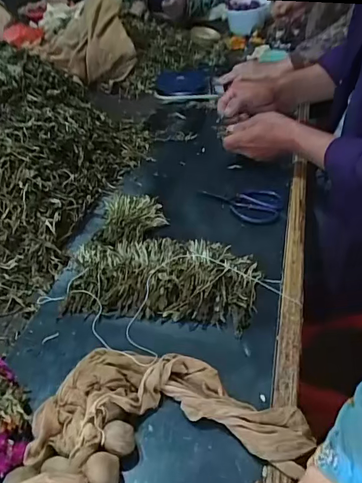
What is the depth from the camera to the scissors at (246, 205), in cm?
71.6
